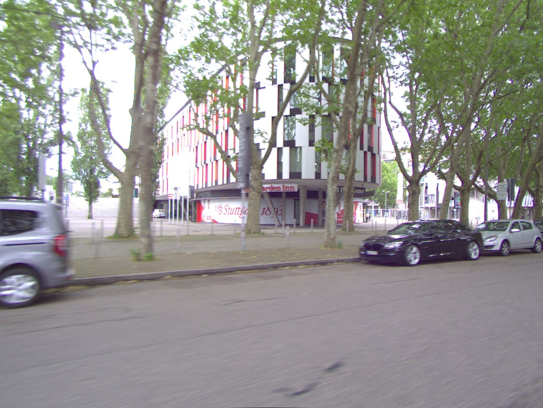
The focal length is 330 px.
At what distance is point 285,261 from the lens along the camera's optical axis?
34.7ft

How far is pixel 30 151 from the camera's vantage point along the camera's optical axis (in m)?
34.3

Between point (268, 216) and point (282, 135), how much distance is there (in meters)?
11.9

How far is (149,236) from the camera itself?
10258 mm

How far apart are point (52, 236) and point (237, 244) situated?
827cm

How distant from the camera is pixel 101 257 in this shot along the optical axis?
9.78 m

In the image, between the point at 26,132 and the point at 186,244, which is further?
the point at 26,132

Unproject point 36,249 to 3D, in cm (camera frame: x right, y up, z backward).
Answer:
(-409, -76, -580)

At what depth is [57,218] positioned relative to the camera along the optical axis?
6158 mm

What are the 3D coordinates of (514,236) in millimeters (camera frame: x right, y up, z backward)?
(10113, -1279, -13907)

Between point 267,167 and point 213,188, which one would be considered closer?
point 267,167

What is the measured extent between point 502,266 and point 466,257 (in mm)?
2509

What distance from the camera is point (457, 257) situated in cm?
1195

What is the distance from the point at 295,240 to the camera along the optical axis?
15933 millimetres

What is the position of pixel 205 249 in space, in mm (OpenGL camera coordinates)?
(-2425, -1595, -12283)

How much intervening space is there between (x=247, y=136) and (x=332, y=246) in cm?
531

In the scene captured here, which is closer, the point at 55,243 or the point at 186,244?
the point at 55,243

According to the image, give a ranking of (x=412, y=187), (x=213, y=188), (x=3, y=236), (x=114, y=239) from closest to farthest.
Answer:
1. (x=3, y=236)
2. (x=114, y=239)
3. (x=412, y=187)
4. (x=213, y=188)

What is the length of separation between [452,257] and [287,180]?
23.6 m

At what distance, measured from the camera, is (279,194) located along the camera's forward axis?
4237 centimetres

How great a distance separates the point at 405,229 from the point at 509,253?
3.98 m

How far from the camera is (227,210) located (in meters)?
43.8

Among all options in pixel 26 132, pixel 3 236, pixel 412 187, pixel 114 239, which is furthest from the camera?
pixel 26 132
